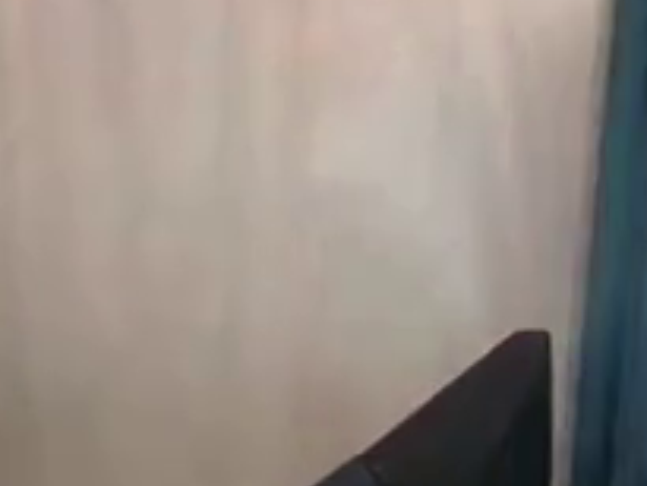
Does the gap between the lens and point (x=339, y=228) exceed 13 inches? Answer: no
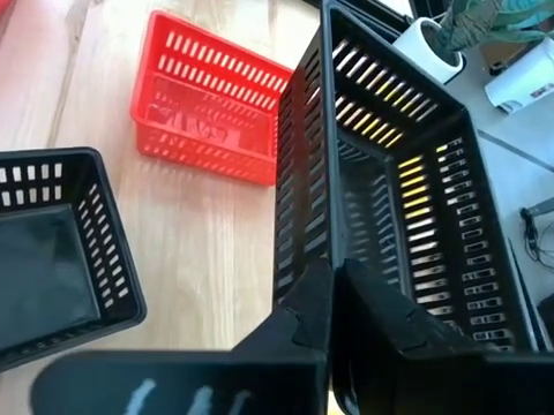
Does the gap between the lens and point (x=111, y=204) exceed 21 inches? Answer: no
